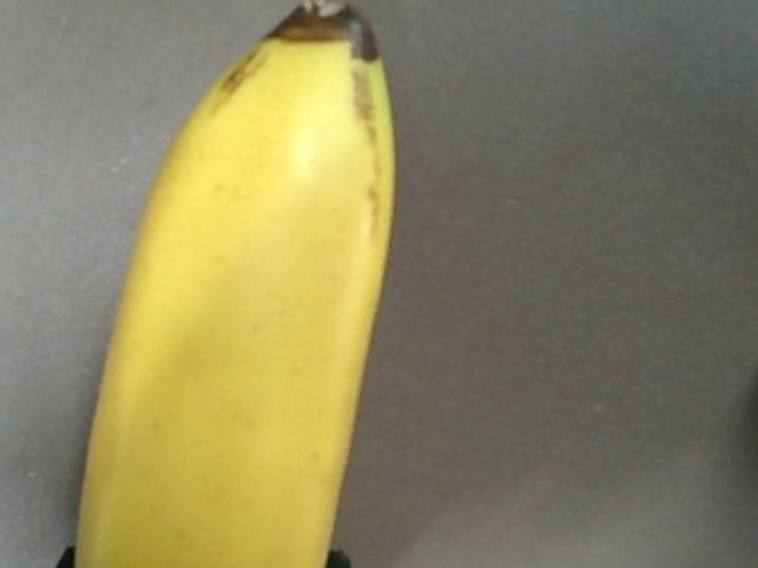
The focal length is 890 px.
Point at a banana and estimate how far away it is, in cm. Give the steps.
Pixel: (239, 346)
Edges: (98, 398), (349, 439)
Apparent size = √((349 − 98)² + (439 − 398)²) = 254 px
Real size ≈ 3.4 cm
Depth = focal length × real size ÷ apparent size = 890 × 3.4 ÷ 254 = 11.9 cm
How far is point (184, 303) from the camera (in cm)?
11.2
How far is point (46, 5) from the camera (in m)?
0.160
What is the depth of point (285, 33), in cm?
11.6
